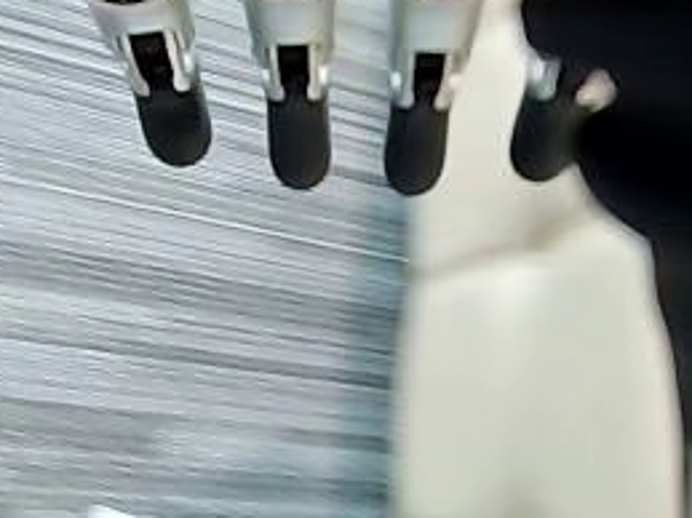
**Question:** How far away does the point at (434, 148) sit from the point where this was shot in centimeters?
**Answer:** 18.3 cm

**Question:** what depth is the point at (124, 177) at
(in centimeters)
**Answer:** 63.1 cm

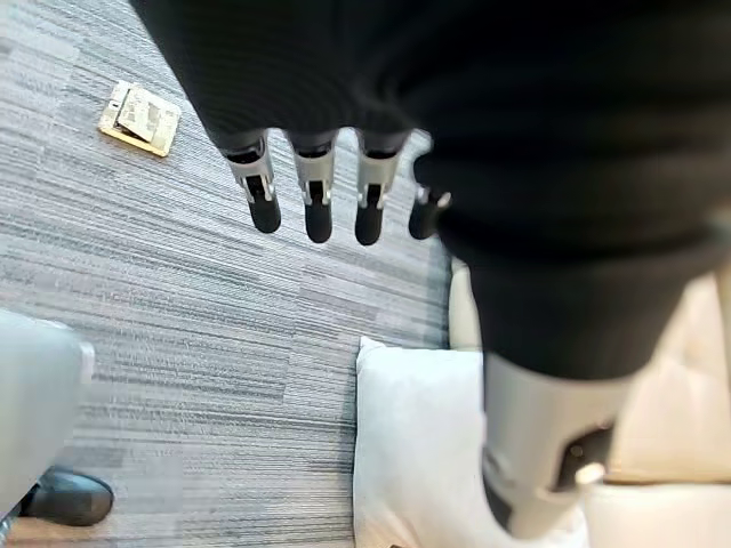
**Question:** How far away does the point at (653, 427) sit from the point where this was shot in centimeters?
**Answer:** 55.3 cm

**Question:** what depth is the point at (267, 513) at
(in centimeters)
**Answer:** 59.6 cm

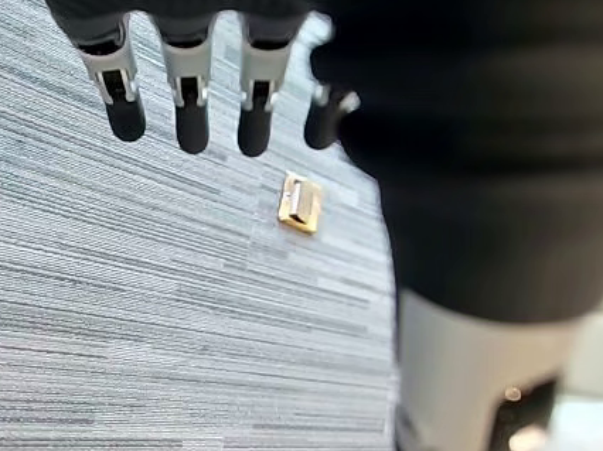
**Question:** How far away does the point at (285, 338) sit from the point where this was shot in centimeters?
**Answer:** 82.9 cm

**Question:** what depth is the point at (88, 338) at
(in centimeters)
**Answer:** 59.5 cm

